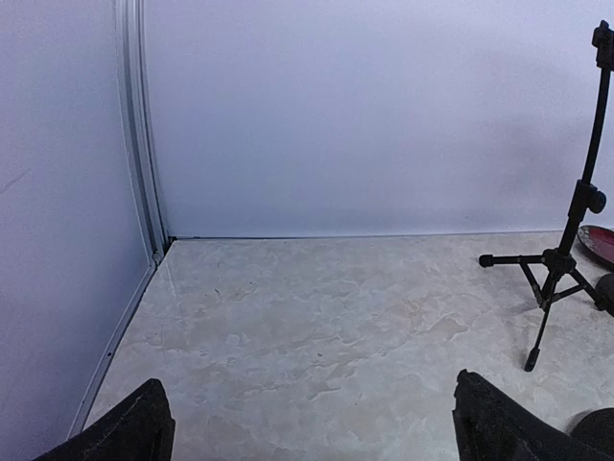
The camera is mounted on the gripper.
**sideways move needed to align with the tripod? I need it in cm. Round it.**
26 right

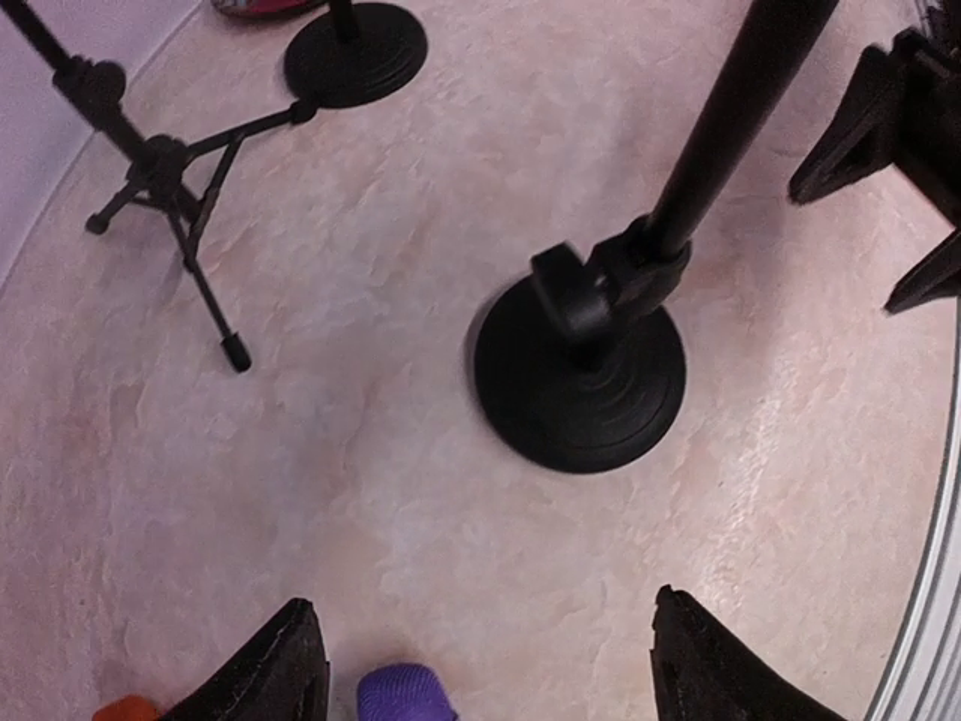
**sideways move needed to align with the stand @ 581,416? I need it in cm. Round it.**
5 right

